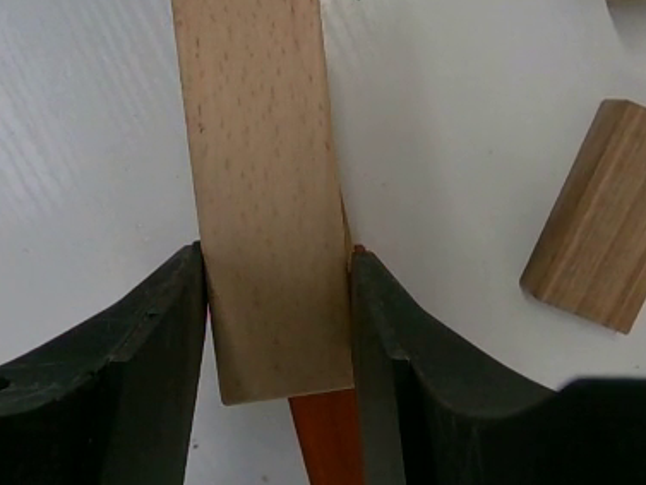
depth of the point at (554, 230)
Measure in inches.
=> 7.6 in from the camera.
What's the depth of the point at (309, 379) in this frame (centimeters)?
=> 14.5 cm or so.
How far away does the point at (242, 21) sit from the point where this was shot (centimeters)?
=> Roughly 13.1 cm.
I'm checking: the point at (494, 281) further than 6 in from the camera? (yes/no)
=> Yes.
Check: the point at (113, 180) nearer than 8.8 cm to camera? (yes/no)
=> No.
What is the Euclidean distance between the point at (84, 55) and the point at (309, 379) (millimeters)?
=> roughly 111 mm
